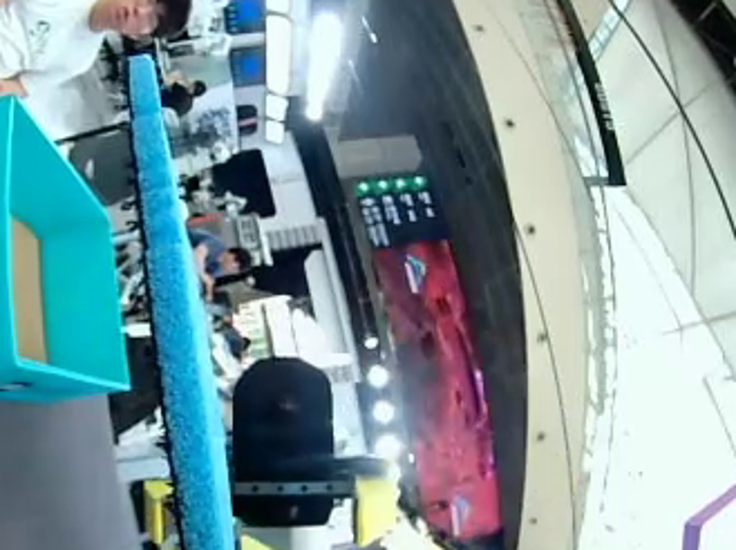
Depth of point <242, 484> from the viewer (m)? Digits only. 0.256
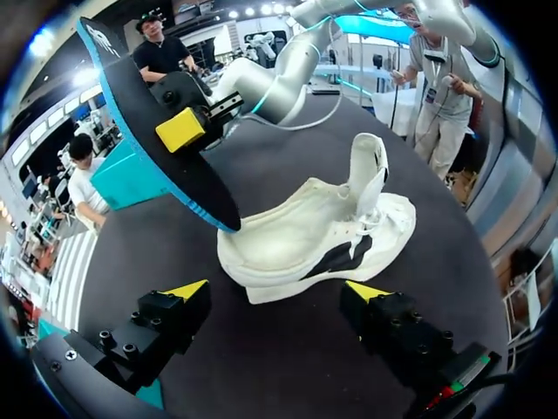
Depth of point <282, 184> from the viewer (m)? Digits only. 0.373
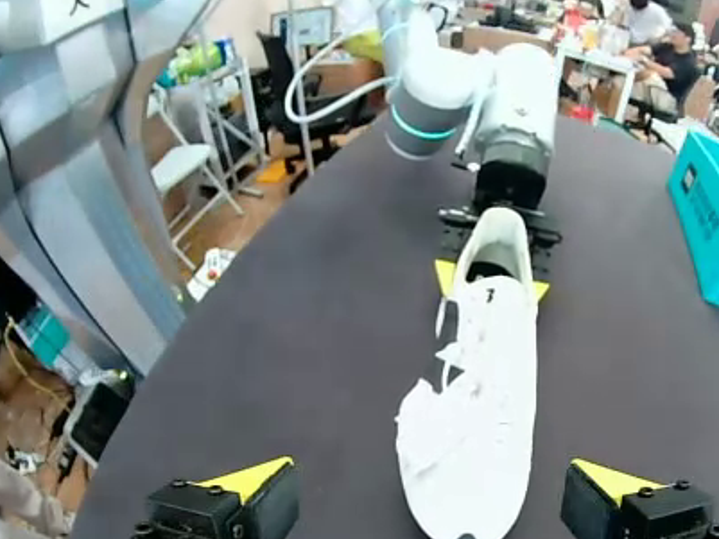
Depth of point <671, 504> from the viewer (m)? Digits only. 0.046
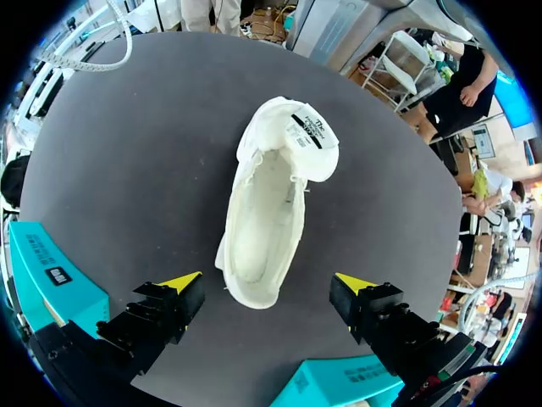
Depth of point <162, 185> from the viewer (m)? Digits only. 0.248
